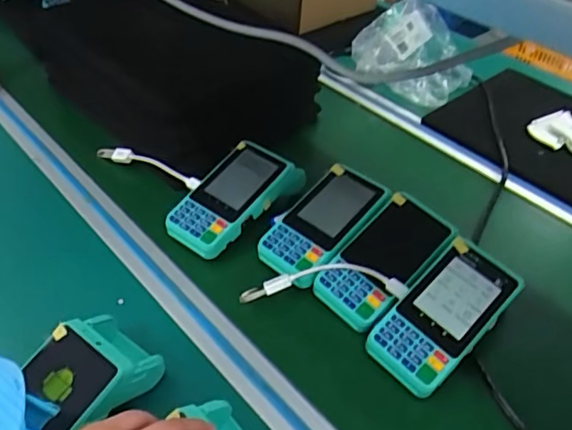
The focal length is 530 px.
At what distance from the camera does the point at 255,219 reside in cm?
59.0

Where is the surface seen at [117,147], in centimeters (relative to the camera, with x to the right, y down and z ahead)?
(-21.8, -8.7, 68.4)

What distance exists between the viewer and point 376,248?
1.796 feet

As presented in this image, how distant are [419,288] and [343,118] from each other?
0.370 m

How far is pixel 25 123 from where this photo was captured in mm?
731

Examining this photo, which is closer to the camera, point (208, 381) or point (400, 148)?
point (208, 381)

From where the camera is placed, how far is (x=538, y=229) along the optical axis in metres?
0.693

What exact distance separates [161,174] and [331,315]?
27.7 centimetres

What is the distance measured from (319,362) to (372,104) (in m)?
0.440

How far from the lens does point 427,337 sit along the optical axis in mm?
480

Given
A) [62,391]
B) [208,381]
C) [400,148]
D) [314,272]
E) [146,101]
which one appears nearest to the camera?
[62,391]

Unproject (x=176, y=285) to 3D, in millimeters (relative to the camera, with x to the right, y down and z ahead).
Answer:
(-112, 72, 545)

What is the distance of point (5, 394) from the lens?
27.6cm

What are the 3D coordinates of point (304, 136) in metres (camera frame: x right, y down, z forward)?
(0.027, -0.116, 0.785)

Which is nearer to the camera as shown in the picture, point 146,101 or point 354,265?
point 354,265

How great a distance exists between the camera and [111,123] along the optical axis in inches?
27.54

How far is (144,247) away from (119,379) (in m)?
0.197

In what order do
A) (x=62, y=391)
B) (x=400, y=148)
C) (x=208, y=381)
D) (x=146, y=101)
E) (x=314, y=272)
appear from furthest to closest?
(x=400, y=148)
(x=146, y=101)
(x=314, y=272)
(x=208, y=381)
(x=62, y=391)

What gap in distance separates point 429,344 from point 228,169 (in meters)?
0.295

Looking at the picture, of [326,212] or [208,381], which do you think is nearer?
[208,381]

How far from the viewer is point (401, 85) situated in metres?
0.812

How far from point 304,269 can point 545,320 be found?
0.262m

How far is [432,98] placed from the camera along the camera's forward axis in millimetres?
839
